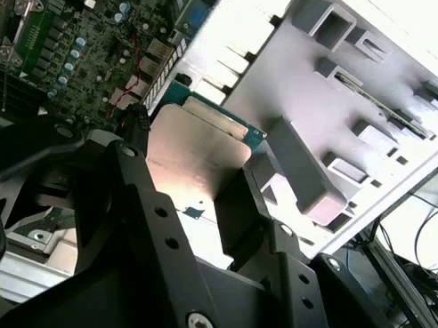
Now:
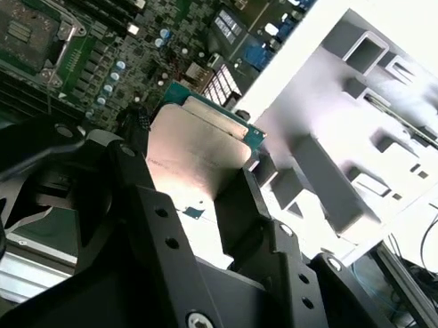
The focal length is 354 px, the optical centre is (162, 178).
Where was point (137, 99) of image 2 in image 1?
[99, 77]
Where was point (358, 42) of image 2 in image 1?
[324, 15]
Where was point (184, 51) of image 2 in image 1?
[145, 26]
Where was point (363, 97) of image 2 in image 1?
[334, 76]
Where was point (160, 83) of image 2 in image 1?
[122, 60]
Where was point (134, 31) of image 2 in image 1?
[91, 5]
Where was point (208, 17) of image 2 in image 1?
out of view
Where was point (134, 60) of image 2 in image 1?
[95, 36]
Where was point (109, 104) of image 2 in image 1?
[71, 84]
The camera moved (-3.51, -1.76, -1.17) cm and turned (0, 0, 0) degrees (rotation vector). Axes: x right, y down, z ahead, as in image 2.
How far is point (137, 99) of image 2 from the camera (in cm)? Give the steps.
In image 1: (99, 77)
Lens distortion: small
Corrected for the turn = (99, 77) rotated by (0, 0, 0) degrees = (99, 77)
Shift in x = 99 - 137 = -38 px
Pixels from centre = 99 - 162 = -63 px
Depth = (focal length × move right - pixels from centre × move ahead) / shift = (354 × (-3.51) - (-63) × (-1.17)) / (-38) = (-1242.54 - 73.71) / (-38) = -1316.25 / (-38) = 34.6 cm
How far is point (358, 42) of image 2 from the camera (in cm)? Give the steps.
In image 1: (324, 15)
Lens distortion: small
Corrected for the turn = (324, 15) rotated by (0, 0, 0) degrees = (324, 15)
Shift in x = 324 - 358 = -34 px
Pixels from centre = 324 - 162 = 162 px
Depth = (focal length × move right - pixels from centre × move ahead) / shift = (354 × (-3.51) - 162 × (-1.17)) / (-34) = (-1242.54 - (-189.54)) / (-34) = -1053 / (-34) = 31.0 cm
